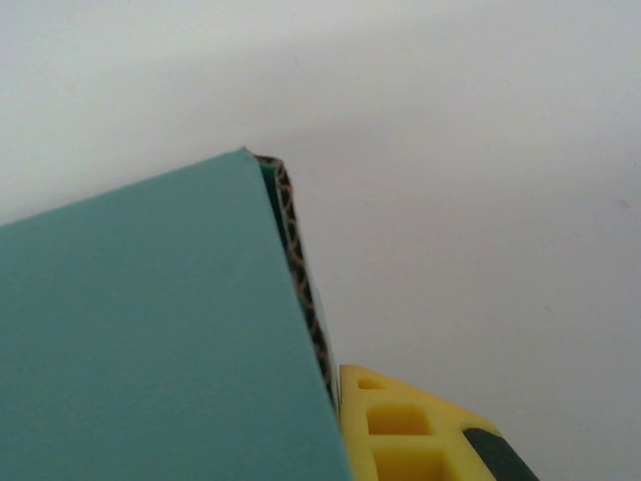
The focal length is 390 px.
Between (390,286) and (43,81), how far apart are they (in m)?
0.177

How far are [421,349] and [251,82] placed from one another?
5.09 inches

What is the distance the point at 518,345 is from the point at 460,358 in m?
0.020

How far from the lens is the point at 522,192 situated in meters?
0.147

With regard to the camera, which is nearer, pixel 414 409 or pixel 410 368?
pixel 414 409

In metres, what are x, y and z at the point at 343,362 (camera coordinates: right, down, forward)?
(0.007, 0.040, 0.128)

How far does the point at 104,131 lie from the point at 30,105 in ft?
0.128

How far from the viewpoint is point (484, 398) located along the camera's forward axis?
0.122 meters

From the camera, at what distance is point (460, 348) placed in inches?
5.04

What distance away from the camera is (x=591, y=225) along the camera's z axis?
142mm

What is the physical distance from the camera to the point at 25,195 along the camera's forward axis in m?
0.154

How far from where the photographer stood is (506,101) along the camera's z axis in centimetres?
16.3

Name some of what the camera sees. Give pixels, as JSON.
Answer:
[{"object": "teal panel", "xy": [140, 331]}]

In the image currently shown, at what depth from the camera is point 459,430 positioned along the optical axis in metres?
0.063

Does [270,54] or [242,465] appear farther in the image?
[270,54]

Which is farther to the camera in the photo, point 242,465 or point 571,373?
point 571,373

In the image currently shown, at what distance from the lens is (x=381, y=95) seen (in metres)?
0.166

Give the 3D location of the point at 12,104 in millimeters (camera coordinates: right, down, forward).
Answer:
(-136, -59, 170)
